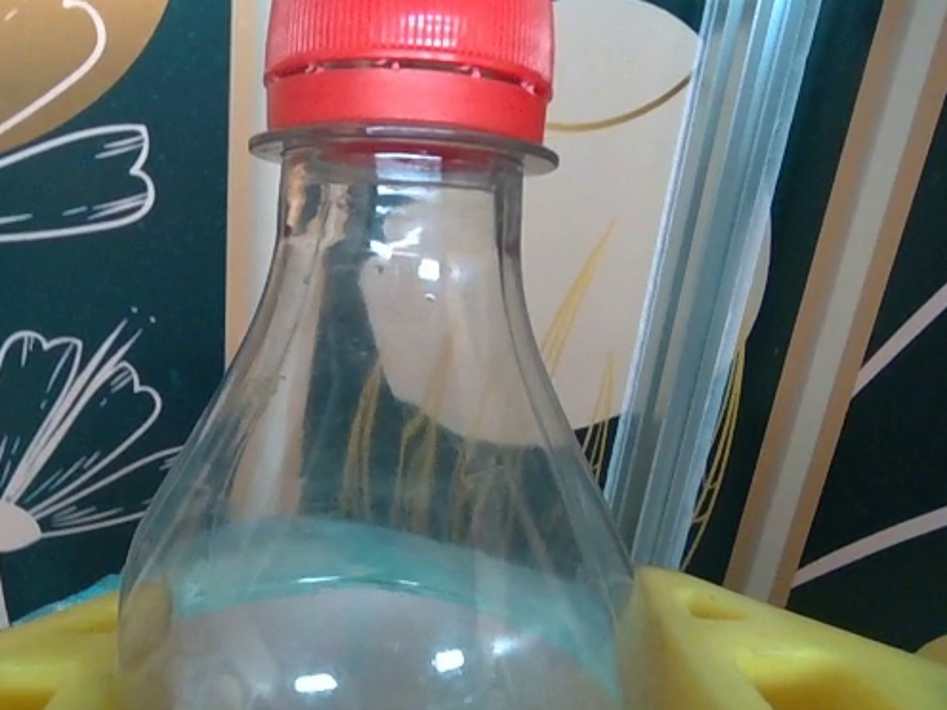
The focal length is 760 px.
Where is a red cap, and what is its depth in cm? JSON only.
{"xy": [401, 29], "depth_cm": 7.1}
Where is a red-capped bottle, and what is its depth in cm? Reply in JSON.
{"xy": [380, 573], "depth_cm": 6.7}
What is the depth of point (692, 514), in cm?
47.8
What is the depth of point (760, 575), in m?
0.431
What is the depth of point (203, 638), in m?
0.067
